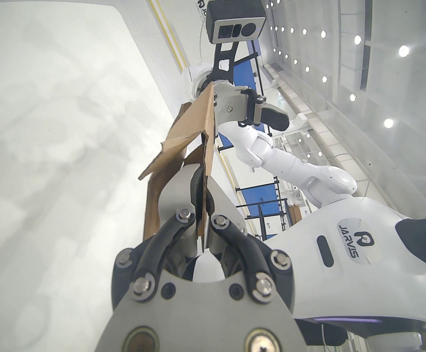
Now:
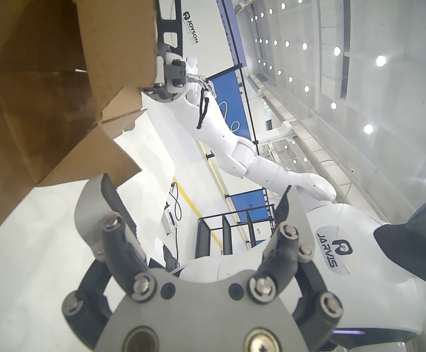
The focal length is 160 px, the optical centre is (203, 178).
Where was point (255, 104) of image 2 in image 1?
[269, 95]
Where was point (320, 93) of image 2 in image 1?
[339, 84]
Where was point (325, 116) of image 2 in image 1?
[343, 109]
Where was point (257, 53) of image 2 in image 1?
[272, 42]
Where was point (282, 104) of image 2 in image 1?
[298, 95]
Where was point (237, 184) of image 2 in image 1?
[248, 177]
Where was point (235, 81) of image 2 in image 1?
[250, 70]
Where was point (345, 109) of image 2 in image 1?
[365, 101]
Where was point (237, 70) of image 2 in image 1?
[252, 59]
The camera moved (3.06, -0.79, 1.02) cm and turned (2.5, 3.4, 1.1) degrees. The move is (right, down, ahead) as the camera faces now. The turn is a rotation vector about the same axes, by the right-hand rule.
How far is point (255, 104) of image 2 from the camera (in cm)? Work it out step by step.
Same point in image 1: (269, 95)
Lens distortion: small
Corrected for the turn = (269, 95) rotated by (-2.5, -3.4, -1.1) degrees = (255, 104)
Disparity in x = 255 - 255 = 0 px, too small to triangulate
Depth by eye: about 602.0 cm
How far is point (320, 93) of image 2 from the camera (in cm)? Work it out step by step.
Same point in image 1: (339, 84)
Lens distortion: too large to triangulate
Depth by eye: about 434.3 cm
